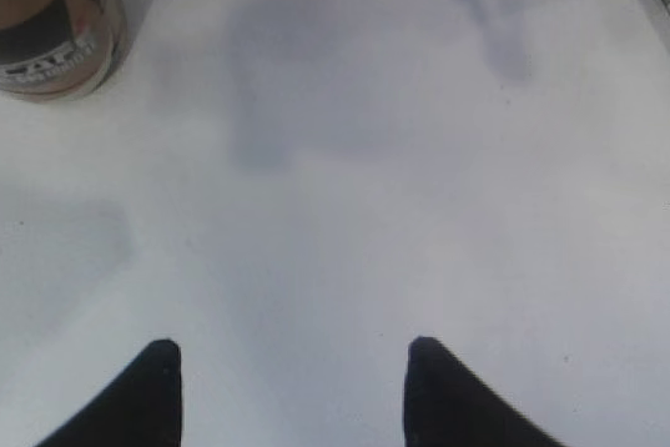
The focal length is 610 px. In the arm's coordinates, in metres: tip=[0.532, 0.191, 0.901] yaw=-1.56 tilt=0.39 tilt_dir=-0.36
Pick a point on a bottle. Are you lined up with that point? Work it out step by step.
Bottle: pixel (26, 15)
Going straight down, the gripper lands at: (244, 299)
Error right in the image ≈ -0.059 m
Error up in the image ≈ 0.081 m
Image right, in the arm's axes = (cos(yaw), sin(yaw)) = (cos(-1.56), sin(-1.56)) = (0.011, -1.000)
Image up, in the arm's axes = (-sin(yaw), cos(yaw)) = (1.000, 0.011)
Move = error right · image right + error up · image up = -0.059 · (0.011, -1.000) + 0.081 · (1.000, 0.011) = (0.080, 0.060) m
Target = tip + move = (0.532, 0.191) + (0.080, 0.060) = (0.612, 0.251) m
Length of the move = √(0.080² + 0.060²) = 0.100 m
Lined up (within 0.02 m)? 0.100 ≥ 0.02, so no
